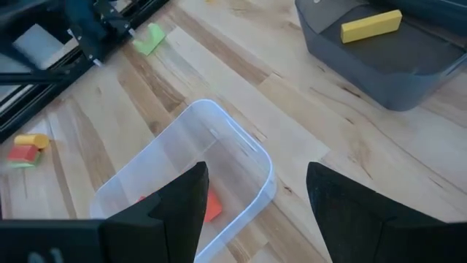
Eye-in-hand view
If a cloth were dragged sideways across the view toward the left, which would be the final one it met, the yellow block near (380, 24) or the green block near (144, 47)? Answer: the green block
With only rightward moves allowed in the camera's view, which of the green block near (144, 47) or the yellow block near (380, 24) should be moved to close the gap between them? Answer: the green block
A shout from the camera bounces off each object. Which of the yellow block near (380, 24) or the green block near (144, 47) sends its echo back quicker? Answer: the yellow block
